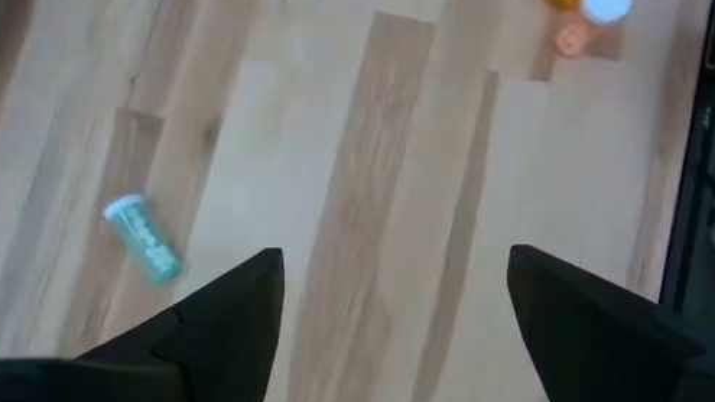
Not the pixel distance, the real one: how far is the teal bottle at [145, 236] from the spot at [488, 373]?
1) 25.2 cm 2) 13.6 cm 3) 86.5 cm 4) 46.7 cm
1
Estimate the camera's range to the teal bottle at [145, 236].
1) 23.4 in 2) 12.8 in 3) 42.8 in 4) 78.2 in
2
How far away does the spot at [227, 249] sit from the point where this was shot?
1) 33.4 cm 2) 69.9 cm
1
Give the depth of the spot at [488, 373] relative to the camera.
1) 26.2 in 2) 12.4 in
2
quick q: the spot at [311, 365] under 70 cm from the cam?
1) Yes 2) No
1
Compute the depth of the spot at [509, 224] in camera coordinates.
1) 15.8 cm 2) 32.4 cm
2
